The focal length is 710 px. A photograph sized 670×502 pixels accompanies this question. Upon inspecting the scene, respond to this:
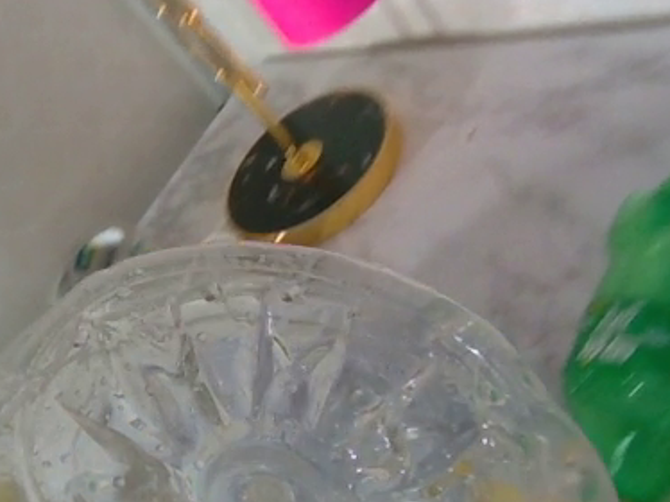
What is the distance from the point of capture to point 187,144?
0.81 metres

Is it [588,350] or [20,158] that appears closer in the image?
[588,350]

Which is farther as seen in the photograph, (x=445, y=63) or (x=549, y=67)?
(x=445, y=63)

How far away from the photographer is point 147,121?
77.2 cm

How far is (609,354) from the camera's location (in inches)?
11.21

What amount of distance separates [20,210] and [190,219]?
190mm

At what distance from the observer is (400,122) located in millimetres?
552

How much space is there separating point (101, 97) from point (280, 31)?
1.300ft

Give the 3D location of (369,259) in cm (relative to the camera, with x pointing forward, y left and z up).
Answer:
(47.9, -2.2, -0.5)

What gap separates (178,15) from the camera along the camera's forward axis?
436 mm

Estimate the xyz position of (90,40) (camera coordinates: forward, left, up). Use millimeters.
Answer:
(711, 255, 221)

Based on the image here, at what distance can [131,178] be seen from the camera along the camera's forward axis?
76.5 cm

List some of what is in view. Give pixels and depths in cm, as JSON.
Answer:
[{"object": "green bottle", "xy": [667, 339], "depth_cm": 27.7}]

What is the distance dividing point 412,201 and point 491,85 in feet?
0.35

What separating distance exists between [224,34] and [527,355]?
540 mm

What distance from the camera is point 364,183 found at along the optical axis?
0.50 meters

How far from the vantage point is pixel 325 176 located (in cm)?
52.9

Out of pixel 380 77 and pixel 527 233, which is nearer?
pixel 527 233
